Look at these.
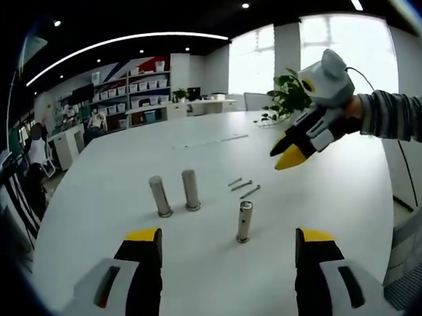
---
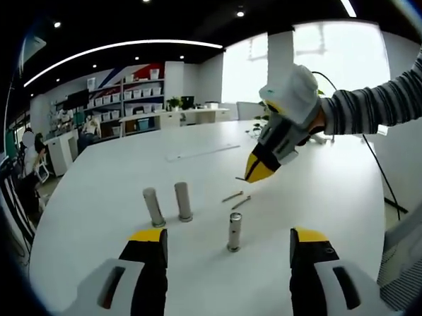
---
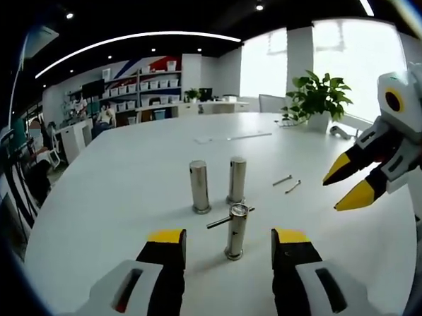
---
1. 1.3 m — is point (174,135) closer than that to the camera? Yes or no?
yes
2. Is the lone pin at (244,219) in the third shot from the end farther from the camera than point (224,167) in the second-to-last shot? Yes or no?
no
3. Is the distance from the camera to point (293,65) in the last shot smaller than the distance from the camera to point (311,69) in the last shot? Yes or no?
no
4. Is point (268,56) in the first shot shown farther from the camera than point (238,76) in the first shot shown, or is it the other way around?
point (238,76) in the first shot shown
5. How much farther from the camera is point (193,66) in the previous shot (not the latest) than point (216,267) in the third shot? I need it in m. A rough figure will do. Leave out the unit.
5.0
